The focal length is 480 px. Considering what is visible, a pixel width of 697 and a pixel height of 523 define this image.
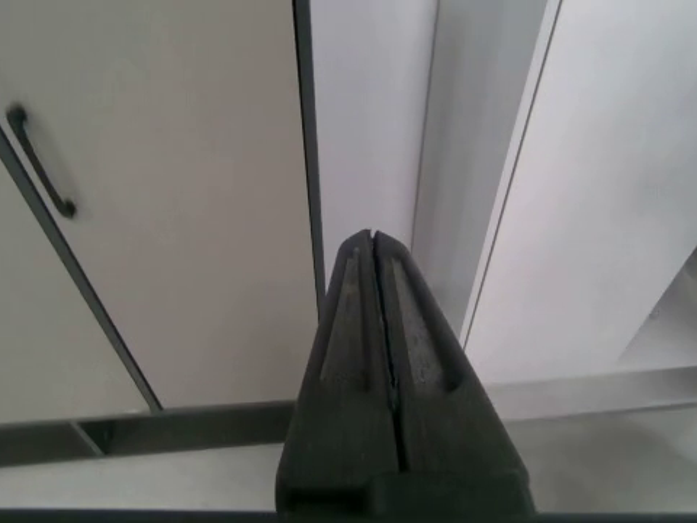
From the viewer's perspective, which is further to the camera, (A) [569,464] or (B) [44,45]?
(A) [569,464]

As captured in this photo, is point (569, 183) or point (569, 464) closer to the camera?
point (569, 183)

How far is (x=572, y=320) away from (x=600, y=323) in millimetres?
42

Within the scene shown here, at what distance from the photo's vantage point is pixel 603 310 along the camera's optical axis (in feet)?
1.872

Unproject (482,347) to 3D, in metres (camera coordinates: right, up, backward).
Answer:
(0.169, -0.109, -0.602)

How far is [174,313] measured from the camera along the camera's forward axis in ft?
1.597

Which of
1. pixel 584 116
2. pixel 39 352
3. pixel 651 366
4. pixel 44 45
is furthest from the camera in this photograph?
pixel 651 366

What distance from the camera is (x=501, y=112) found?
0.406 meters

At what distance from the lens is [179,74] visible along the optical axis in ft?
1.081

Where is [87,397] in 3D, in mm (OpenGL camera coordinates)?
(-320, -167, -568)

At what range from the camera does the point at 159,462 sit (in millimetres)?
599

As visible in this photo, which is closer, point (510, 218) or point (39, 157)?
point (39, 157)

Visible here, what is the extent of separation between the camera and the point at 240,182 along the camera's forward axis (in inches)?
15.45

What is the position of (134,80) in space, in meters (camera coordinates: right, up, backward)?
(-0.150, 0.126, -0.328)

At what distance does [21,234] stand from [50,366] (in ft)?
0.633

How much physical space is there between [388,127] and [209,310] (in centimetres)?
35.0

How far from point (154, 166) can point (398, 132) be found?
38.1 centimetres

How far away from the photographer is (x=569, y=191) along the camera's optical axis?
0.441 meters

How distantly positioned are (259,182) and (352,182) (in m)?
0.328

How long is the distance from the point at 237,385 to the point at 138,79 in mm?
384

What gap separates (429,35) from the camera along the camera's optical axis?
574 millimetres

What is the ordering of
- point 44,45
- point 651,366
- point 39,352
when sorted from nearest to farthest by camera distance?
point 44,45 < point 39,352 < point 651,366

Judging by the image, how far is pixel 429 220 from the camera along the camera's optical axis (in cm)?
68.3
